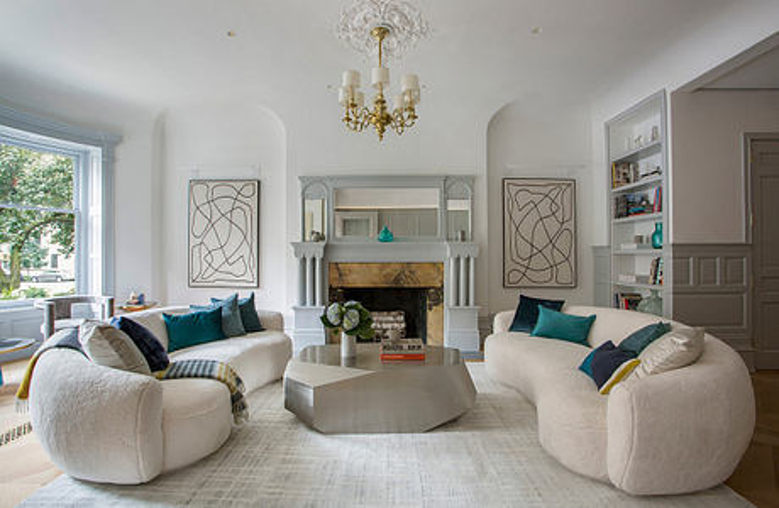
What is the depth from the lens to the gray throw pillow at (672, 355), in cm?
192.5
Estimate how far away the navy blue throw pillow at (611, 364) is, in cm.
225.3
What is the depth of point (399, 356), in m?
2.746
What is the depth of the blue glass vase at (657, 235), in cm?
411.9
